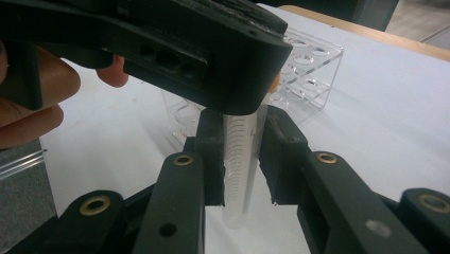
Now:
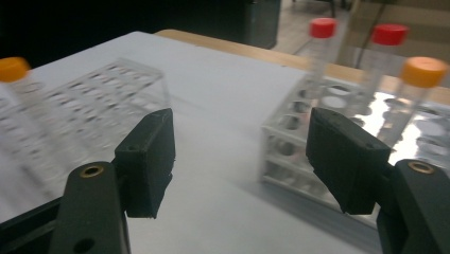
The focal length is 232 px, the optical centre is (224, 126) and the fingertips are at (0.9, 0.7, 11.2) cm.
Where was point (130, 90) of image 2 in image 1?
[307, 64]
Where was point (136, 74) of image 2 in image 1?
[308, 47]
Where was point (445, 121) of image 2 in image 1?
out of view
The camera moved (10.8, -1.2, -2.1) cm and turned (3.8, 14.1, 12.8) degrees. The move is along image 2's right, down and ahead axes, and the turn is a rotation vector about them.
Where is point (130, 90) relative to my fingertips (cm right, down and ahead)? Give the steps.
Same point in image 1: (307, 64)
Lens distortion: small
With the camera's turn undone = (307, 64) rotated by (-3.8, -14.1, -12.8) degrees = (233, 73)
Shift in x = 233 - 130 = 103 px
Pixels from centre = 233 - 224 = 9 px
Depth = (focal length × move right - pixels from centre × move ahead) / shift = (232 × 10.8 - 9 × (-2.1)) / 103 = (2505.6 - (-18.9)) / 103 = 2524.5 / 103 = 24.5 cm
Right of the camera ≈ -10.1 cm
Down from the camera ≈ -3.9 cm
From the fingertips = (right, down, depth) - fingertips = (-10.1, -3.9, 24.5) - (0.9, 0.7, 11.2) = (-11.0, -4.6, 13.3) cm
Between the fingers? no
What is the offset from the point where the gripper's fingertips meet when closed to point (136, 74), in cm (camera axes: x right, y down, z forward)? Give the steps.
Same point in image 1: (308, 47)
Lens distortion: small
With the camera's turn undone = (308, 47) rotated by (-3.8, -14.1, -12.8) degrees = (231, 58)
Shift in x = 231 - 136 = 95 px
Pixels from centre = 231 - 224 = 7 px
Depth = (focal length × move right - pixels from centre × move ahead) / shift = (232 × 10.8 - 7 × (-2.1)) / 95 = (2505.6 - (-14.7)) / 95 = 2520.3 / 95 = 26.5 cm
Right of the camera ≈ -10.2 cm
Down from the camera ≈ -6.0 cm
From the fingertips = (right, down, depth) - fingertips = (-10.2, -6.0, 26.5) - (0.9, 0.7, 11.2) = (-11.1, -6.7, 15.3) cm
Between the fingers? no
